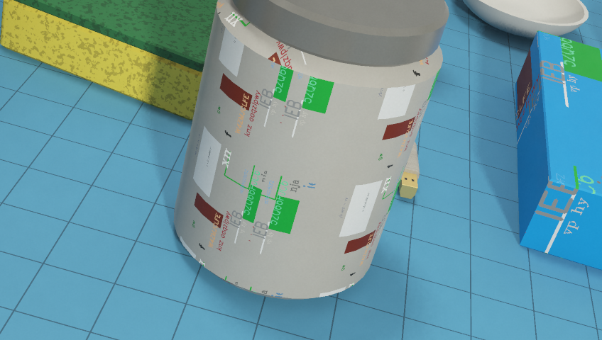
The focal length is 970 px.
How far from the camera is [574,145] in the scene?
0.473 m

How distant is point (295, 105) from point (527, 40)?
38.8cm

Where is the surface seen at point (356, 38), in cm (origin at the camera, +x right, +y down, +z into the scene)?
(1.8, -4.4, 32.2)

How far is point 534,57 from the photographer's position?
22.47 inches

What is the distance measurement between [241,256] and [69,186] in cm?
9.2

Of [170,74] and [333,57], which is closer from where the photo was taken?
[333,57]

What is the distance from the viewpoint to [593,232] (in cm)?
45.0

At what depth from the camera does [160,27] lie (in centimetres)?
48.3

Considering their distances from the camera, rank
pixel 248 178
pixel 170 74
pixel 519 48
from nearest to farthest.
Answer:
pixel 248 178, pixel 170 74, pixel 519 48

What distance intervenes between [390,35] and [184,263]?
13.2 centimetres

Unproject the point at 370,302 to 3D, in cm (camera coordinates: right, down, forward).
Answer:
(2.9, 5.5, 40.0)

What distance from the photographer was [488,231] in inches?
18.32

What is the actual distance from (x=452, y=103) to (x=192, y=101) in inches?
6.71

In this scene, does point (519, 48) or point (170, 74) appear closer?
point (170, 74)

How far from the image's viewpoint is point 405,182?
0.466 m

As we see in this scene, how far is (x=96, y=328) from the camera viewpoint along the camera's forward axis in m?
0.351

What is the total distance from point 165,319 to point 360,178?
90 mm

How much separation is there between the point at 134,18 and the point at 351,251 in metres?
0.184

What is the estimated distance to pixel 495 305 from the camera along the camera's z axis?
0.418 m

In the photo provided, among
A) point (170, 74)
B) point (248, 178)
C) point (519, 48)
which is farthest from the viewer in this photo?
point (519, 48)

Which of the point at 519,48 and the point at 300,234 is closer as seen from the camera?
the point at 300,234

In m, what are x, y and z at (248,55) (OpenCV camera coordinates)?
(-0.018, -0.040, 0.335)

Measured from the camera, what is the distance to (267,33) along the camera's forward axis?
0.332 meters
